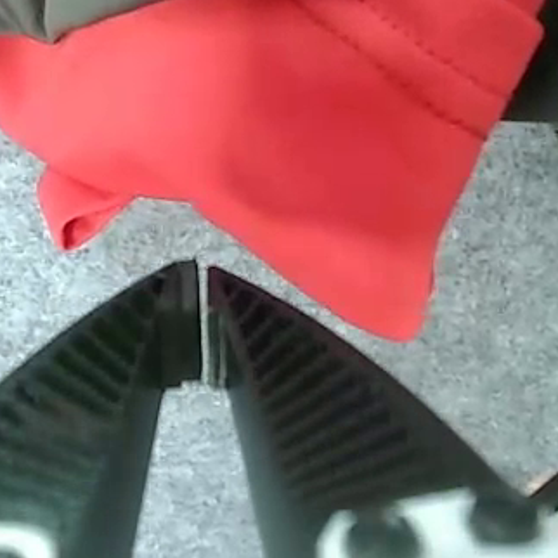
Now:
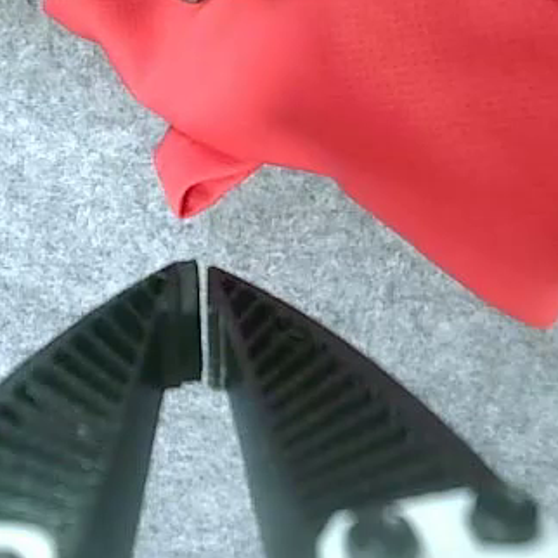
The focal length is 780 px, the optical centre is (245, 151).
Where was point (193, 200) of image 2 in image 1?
[76, 231]
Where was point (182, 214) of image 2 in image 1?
[67, 245]
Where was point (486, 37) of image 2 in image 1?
[300, 83]
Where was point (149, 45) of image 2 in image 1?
[15, 86]
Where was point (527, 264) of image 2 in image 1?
[368, 289]
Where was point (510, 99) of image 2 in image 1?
[327, 142]
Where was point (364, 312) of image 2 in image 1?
hidden
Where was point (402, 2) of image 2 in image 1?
[224, 51]
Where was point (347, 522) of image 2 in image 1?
on the gripper
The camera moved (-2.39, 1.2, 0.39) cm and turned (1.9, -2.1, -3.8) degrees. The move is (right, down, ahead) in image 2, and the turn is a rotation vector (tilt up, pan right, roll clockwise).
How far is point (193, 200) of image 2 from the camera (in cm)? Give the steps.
In image 1: (76, 231)
Lens distortion: small
Without the rotation = (76, 231) rotated by (-1.9, 2.1, 3.8) degrees = (99, 246)
Disparity in x = 99 - 193 = -94 px
Pixels from centre = 99 - 245 = -146 px
Depth = (focal length * move right - pixels from centre * move ahead) / disparity = (780 * (-2.39) - (-146) * 0.39) / (-94) = (-1864.2 - (-56.94)) / (-94) = -1807.26 / (-94) = 19.2 cm
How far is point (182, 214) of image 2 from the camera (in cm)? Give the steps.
In image 1: (67, 245)
Lens distortion: small
Without the rotation = (67, 245) rotated by (-1.9, 2.1, 3.8) degrees = (89, 259)
Disparity in x = 89 - 182 = -93 px
Pixels from centre = 89 - 245 = -156 px
Depth = (focal length * move right - pixels from centre * move ahead) / disparity = (780 * (-2.39) - (-156) * 0.39) / (-93) = (-1864.2 - (-60.84)) / (-93) = -1803.36 / (-93) = 19.4 cm
